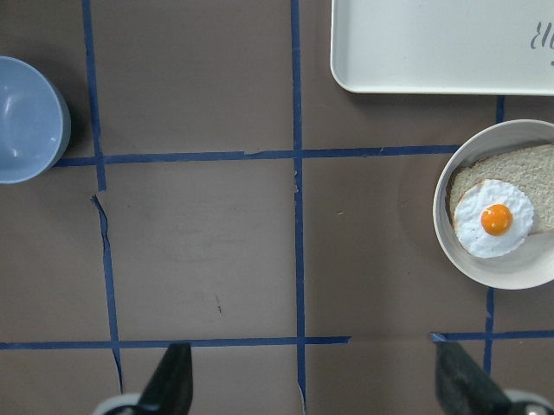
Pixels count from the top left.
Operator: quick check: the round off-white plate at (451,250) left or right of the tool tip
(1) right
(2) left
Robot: 1
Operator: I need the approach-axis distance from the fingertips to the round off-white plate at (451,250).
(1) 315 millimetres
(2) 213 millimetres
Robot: 1
